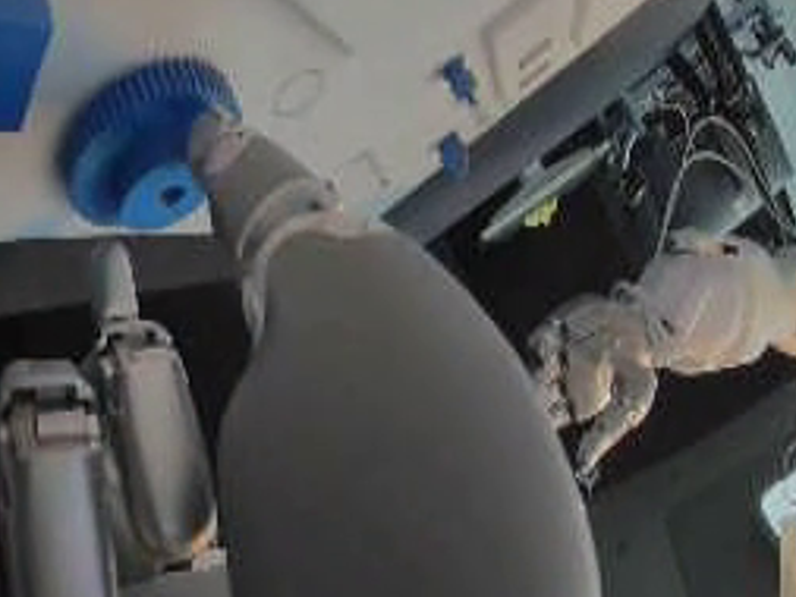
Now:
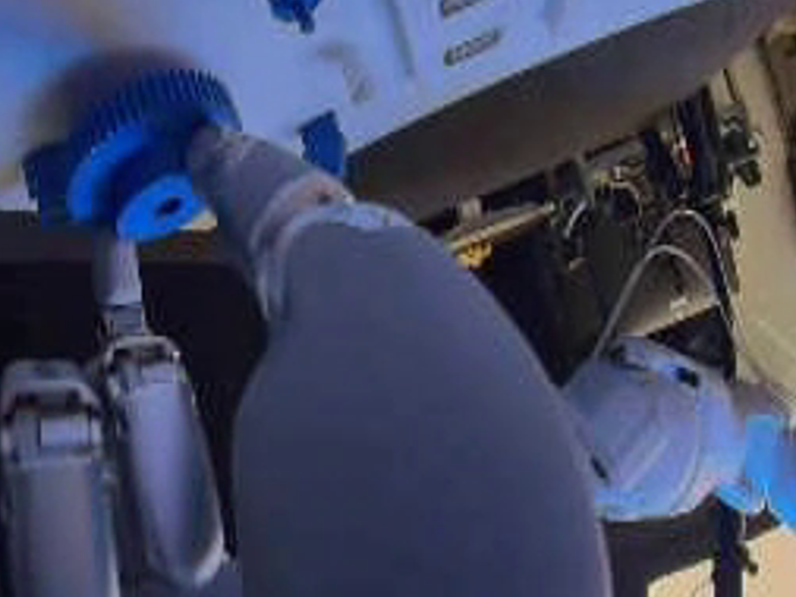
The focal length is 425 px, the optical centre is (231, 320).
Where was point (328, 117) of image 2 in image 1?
[454, 134]
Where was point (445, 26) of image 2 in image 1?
[519, 69]
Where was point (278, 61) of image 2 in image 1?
[437, 111]
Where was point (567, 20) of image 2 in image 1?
[585, 33]
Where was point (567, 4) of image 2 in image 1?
[583, 27]
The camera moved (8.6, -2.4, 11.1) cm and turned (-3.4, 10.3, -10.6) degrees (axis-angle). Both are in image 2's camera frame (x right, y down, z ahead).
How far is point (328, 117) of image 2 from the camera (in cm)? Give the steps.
Match in image 1: (454, 134)
Lens distortion: too large to triangulate
Estimated depth ≈ 18.4 cm
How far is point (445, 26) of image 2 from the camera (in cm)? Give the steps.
Match in image 1: (519, 69)
Lens distortion: too large to triangulate
Estimated depth ≈ 12.6 cm
